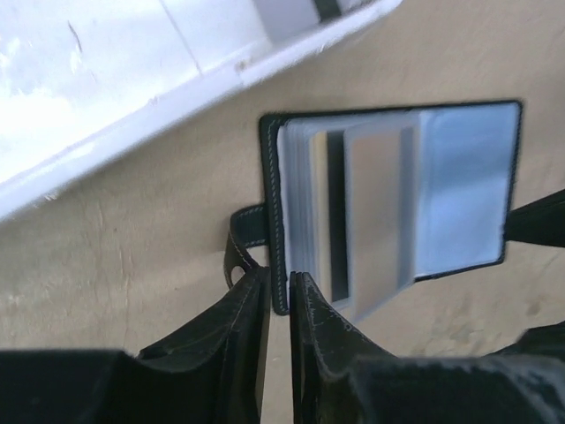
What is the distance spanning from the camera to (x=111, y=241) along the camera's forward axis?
6.67 inches

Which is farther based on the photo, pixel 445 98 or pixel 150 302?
pixel 445 98

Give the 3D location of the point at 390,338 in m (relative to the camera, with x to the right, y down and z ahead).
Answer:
(0.069, 0.081, 0.238)

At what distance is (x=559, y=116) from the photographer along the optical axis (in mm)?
233

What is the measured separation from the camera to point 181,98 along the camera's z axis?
0.340 feet

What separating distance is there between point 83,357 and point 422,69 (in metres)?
0.204

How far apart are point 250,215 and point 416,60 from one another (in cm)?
11.7

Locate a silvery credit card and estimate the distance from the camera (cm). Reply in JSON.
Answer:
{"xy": [374, 212], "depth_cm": 20.2}

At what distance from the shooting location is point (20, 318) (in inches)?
6.53

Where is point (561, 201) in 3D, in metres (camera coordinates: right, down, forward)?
(0.113, -0.004, 0.147)

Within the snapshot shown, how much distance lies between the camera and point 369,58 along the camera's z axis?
0.184m

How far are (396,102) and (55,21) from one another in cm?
15.2

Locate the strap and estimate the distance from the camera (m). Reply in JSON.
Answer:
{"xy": [239, 243], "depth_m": 0.185}

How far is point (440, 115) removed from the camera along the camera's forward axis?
0.202 m

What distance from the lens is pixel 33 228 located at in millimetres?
159

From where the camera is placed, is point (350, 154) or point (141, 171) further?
point (350, 154)

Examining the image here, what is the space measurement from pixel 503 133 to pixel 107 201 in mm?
215

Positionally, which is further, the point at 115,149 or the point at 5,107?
the point at 5,107

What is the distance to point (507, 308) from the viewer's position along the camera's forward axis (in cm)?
26.7
